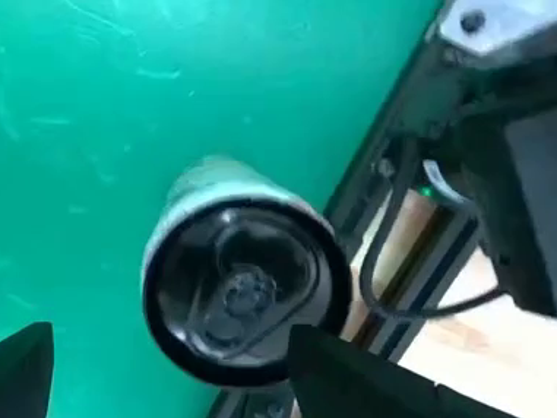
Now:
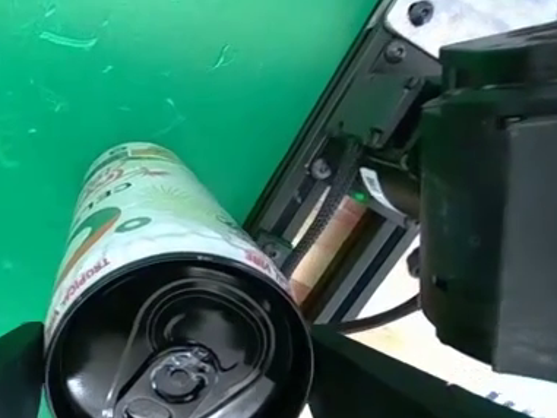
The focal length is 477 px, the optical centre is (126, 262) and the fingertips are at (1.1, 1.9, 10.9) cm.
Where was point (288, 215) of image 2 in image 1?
[357, 213]
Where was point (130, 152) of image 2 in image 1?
[207, 160]
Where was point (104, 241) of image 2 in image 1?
[181, 202]
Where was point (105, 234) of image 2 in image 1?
[181, 199]
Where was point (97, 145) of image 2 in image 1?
[180, 160]
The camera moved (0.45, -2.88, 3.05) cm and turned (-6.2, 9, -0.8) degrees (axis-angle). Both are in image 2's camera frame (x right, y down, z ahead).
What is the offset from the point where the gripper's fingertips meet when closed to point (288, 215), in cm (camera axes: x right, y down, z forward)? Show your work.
Same point in image 1: (357, 213)
Lens distortion: small
With the camera's turn undone = (357, 213) rotated by (6.2, -9, 0.8) degrees = (274, 167)
Shift in y = 167 − 215 = -48 px
Pixels from centre = 167 − 262 = -95 px
Depth = (focal length × move down − pixels from centre × move ahead) / shift = (477 × (-2.88) − (-95) × 3.05) / (-48) = (-1373.76 − (-289.75)) / (-48) = -1084.01 / (-48) = 22.6 cm
Right of the camera = (x − centre x) × depth / focal length = (288 − 126) × 22.6 / 477 = 7.7 cm
Down from the camera = (y − centre y) × depth / focal length = (215 − 262) × 22.6 / 477 = -2.2 cm
From the fingertips = (right, down, depth) − fingertips = (7.7, -2.2, 22.6) − (1.1, 1.9, 10.9) = (6.6, -4.1, 11.7) cm
Would the fingertips close on that exact spot? no
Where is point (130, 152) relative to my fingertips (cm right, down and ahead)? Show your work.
Same point in image 1: (207, 160)
Lens distortion: small
With the camera's turn undone = (207, 160) rotated by (6.2, -9, 0.8) degrees = (134, 107)
Shift in y = 107 − 152 = -45 px
Pixels from centre = 107 − 262 = -155 px
Depth = (focal length × move down − pixels from centre × move ahead) / shift = (477 × (-2.88) − (-155) × 3.05) / (-45) = (-1373.76 − (-472.75)) / (-45) = -901.01 / (-45) = 20.0 cm
Right of the camera = (x − centre x) × depth / focal length = (130 − 126) × 20.0 / 477 = 0.2 cm
Down from the camera = (y − centre y) × depth / focal length = (152 − 262) × 20.0 / 477 = -4.6 cm
From the fingertips = (right, down, depth) − fingertips = (0.2, -4.6, 20.0) − (1.1, 1.9, 10.9) = (-0.9, -6.5, 9.1) cm
Would the fingertips close on that exact spot? no
